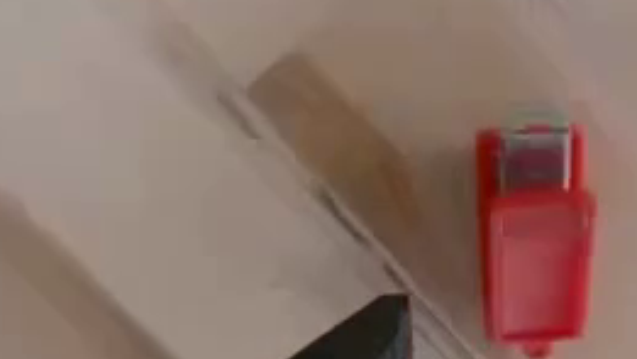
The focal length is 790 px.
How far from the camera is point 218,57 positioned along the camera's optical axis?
13.3cm

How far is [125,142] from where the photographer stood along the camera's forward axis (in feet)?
0.456

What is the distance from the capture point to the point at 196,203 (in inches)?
5.53

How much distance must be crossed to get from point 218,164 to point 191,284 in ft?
0.073

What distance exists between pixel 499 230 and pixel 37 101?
0.076 meters

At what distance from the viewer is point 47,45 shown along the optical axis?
0.447 feet

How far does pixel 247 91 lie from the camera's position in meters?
0.134

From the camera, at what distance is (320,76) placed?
0.430ft

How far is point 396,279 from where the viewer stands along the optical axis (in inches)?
5.49

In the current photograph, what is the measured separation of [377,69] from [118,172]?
0.151ft

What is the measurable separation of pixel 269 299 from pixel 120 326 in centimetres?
2.6

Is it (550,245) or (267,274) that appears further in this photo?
(267,274)

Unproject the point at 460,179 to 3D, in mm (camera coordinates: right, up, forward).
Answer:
(24, 0, 132)

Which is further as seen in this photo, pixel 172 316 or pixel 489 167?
pixel 172 316

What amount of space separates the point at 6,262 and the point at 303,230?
0.164 feet

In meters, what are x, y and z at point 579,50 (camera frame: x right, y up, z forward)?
(0.042, 0.021, 0.123)

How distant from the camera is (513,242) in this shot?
11.5cm

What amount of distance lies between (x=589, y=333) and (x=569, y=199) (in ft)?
0.121

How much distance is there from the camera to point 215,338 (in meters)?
0.147

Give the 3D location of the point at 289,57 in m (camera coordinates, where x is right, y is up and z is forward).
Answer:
(-0.004, 0.019, 0.131)
